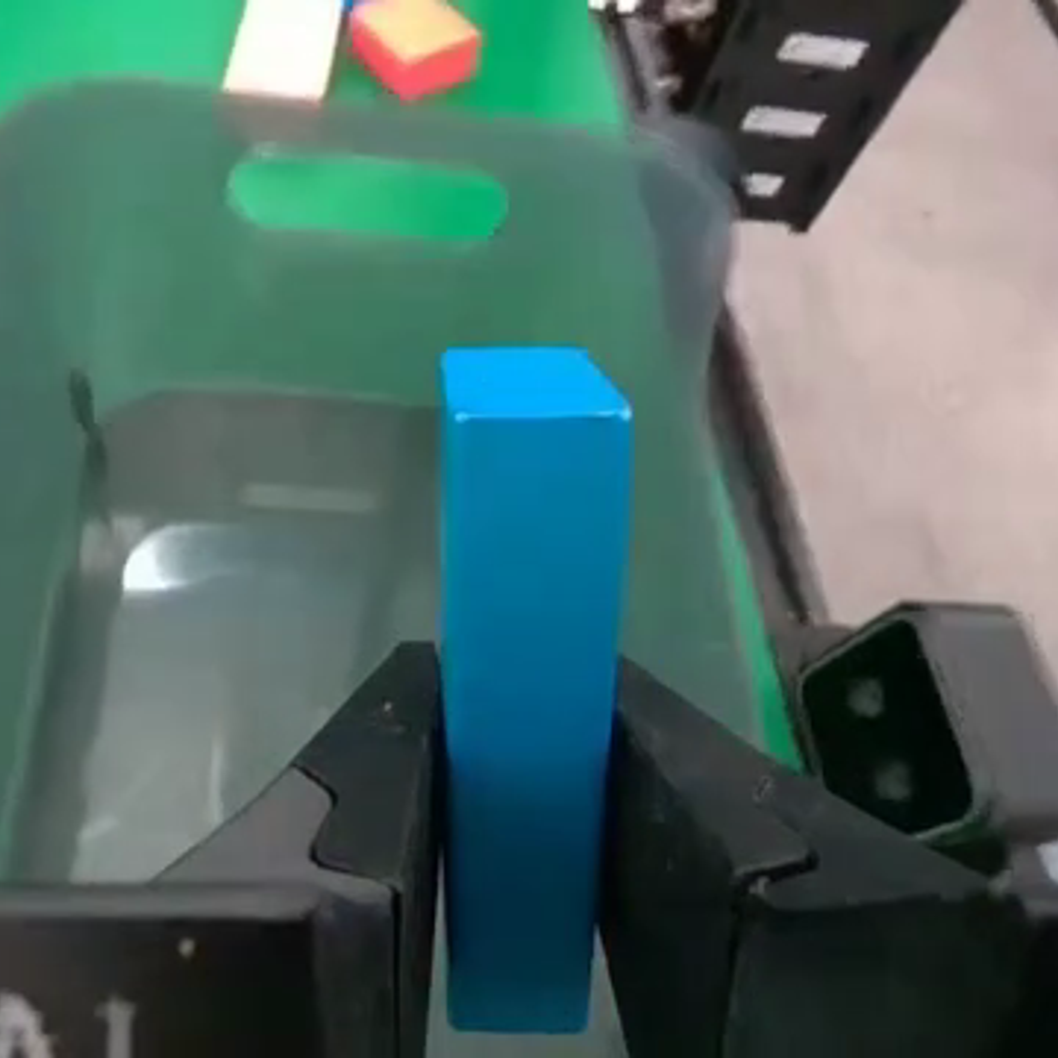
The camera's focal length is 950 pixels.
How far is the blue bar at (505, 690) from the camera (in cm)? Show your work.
Actual size: about 1.4 cm
Edge pixels: (445, 690), (612, 690)
Size in pixels = 612 - 445 = 167 px
Depth = focal length * actual size / size in pixels = 950 * 1.4 / 167 = 8.0 cm
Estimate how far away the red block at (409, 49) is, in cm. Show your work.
Actual size: about 4.0 cm
Edge pixels: (357, 49), (477, 49)
Size in pixels = 477 - 357 = 120 px
Depth = focal length * actual size / size in pixels = 950 * 4.0 / 120 = 31.7 cm
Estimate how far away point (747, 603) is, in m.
0.23
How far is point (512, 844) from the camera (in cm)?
8.4
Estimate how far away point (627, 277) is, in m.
0.20
